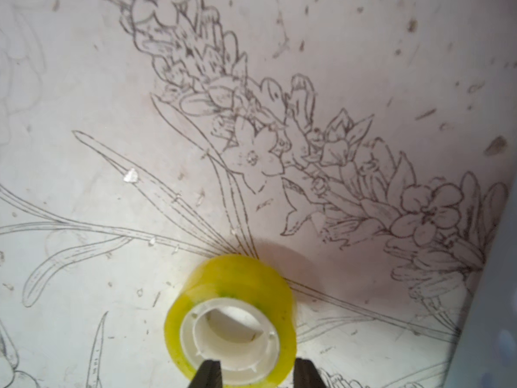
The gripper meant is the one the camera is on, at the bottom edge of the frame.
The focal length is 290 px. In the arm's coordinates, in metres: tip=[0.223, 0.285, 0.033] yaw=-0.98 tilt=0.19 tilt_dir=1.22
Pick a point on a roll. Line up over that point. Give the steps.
Roll: at (230, 319)
Spot straight below the gripper: (262, 349)
Error right in the picture ≈ -0.015 m
Error up in the picture ≈ 0.001 m
Picture right, in the arm's axes = (cos(yaw), sin(yaw)) = (cos(-0.98), sin(-0.98)) = (0.557, -0.830)
Picture up, in the arm's axes = (-sin(yaw), cos(yaw)) = (0.830, 0.557)
Move = error right · picture right + error up · picture up = -0.015 · (0.557, -0.830) + 0.001 · (0.830, 0.557) = (-0.008, 0.013) m
Goal = tip + move = (0.223, 0.285) + (-0.008, 0.013) = (0.215, 0.298) m
Length of the move = √((-0.008)² + 0.013²) = 0.015 m
Lined up before moving (within 0.02 m)? 0.015 < 0.02, so yes
